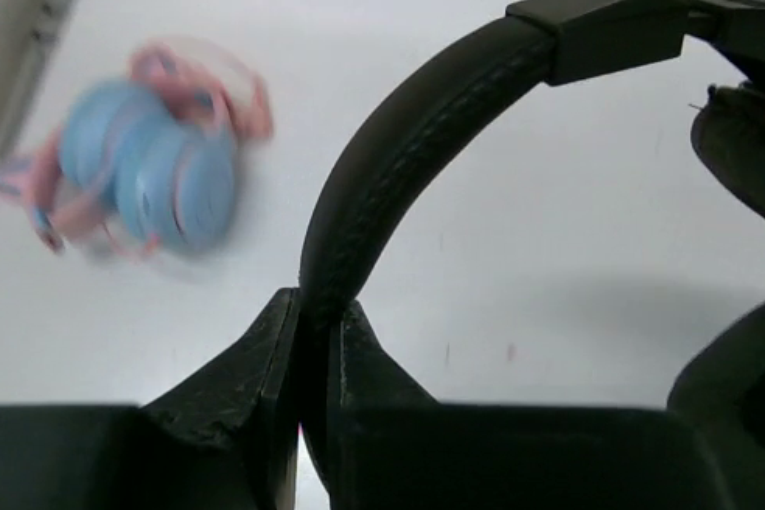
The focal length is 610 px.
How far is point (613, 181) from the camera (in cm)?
41.1
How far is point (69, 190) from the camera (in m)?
0.423
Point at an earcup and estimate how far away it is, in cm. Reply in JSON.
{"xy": [759, 392], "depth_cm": 16.6}
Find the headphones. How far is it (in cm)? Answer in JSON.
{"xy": [145, 143], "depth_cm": 39.3}
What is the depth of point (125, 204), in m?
0.387
